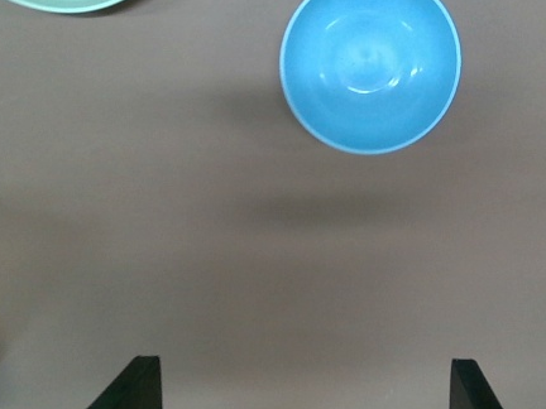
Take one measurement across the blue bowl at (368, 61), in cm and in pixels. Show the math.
True span ≈ 13.6 cm
Edges: (279, 62), (461, 62)
Span in the image = 461 - 279 = 182 px
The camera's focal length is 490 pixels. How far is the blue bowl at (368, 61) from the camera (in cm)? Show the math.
Depth = focal length × true span / span in the image = 490 × 13.6 / 182 = 36.6 cm
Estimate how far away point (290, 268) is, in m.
0.477
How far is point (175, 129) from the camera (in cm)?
42.8
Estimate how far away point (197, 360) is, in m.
0.509
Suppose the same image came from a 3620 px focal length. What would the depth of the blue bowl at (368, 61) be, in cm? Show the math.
Depth = focal length × true span / span in the image = 3620 × 13.6 / 182 = 270.5 cm
